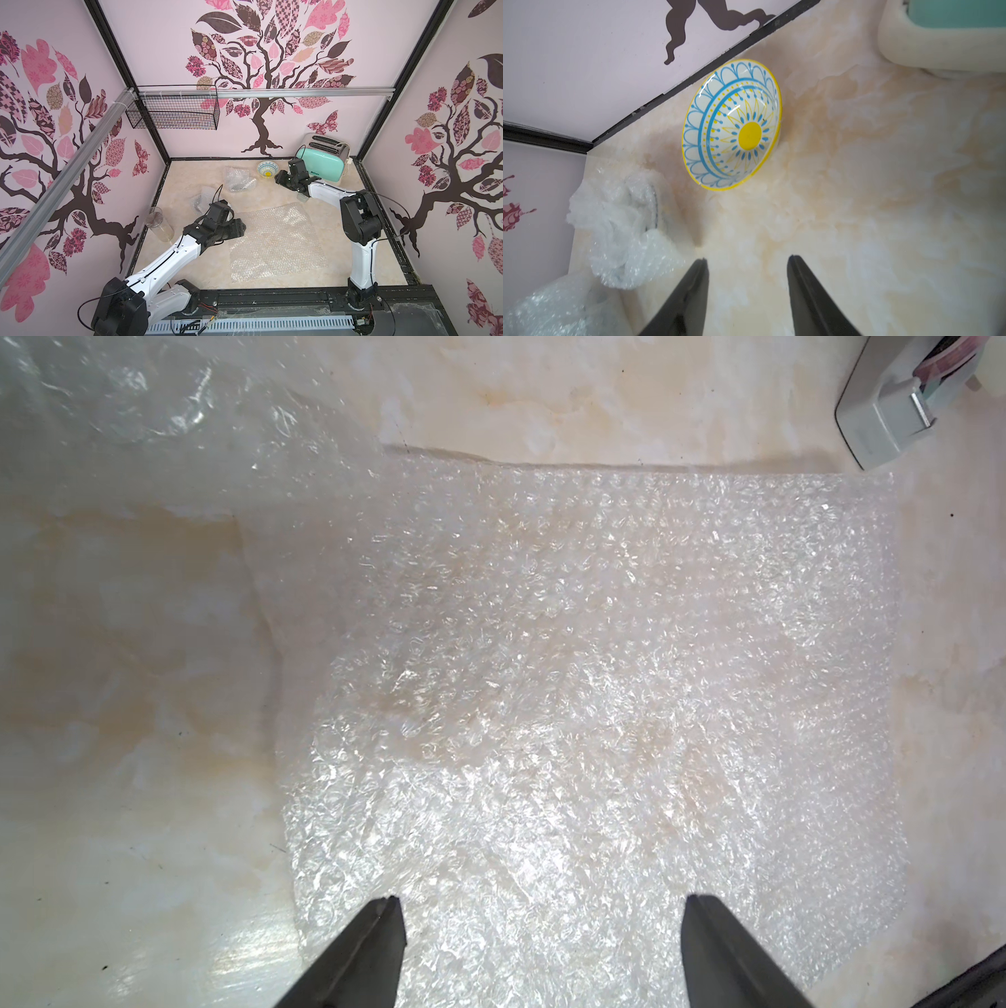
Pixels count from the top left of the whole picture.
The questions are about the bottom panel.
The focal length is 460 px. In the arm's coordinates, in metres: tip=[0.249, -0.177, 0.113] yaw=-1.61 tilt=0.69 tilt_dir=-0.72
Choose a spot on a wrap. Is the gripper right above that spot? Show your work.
Wrap: at (587, 703)
Where the gripper would land: (422, 821)
Offset right in the image ≈ 0.078 m
Offset up in the image ≈ 0.043 m
Image right, in the arm's axes = (cos(yaw), sin(yaw)) = (cos(-1.61), sin(-1.61)) = (-0.039, -0.999)
Image up, in the arm's axes = (-sin(yaw), cos(yaw)) = (0.999, -0.039)
Move = offset right × image right + offset up × image up = 0.078 × (-0.039, -0.999) + 0.043 × (0.999, -0.039) = (0.040, -0.080) m
Target = tip + move = (0.249, -0.177) + (0.040, -0.080) = (0.289, -0.257) m
Length of the move = √(0.040² + (-0.080)²) = 0.089 m
Lined up (within 0.02 m)? 0.089 ≥ 0.02, so no
